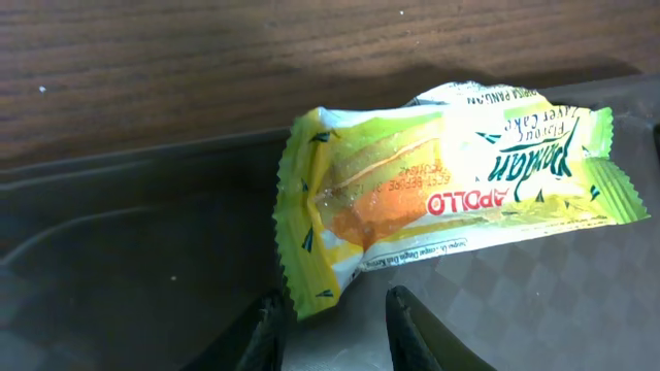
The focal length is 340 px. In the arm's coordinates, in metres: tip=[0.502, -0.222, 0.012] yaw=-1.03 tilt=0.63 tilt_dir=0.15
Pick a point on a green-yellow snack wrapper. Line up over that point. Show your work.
Green-yellow snack wrapper: pixel (454, 186)
Spot straight below the gripper: (318, 295)
Gap right in the picture ≈ 0.037 m
Gap up in the picture ≈ 0.035 m
Picture right, in the arm's axes = (cos(yaw), sin(yaw)) = (cos(-1.03), sin(-1.03)) = (0.515, -0.857)
Picture up, in the arm's axes = (-sin(yaw), cos(yaw)) = (0.857, 0.515)
Move = gap right × picture right + gap up × picture up = 0.037 × (0.515, -0.857) + 0.035 × (0.857, 0.515) = (0.049, -0.014) m
Goal = tip + move = (0.502, -0.222) + (0.049, -0.014) = (0.551, -0.236) m
Length of the move = √(0.049² + (-0.014)²) = 0.051 m
Lined up to begin with (within 0.02 m)? 0.051 ≥ 0.02, so no
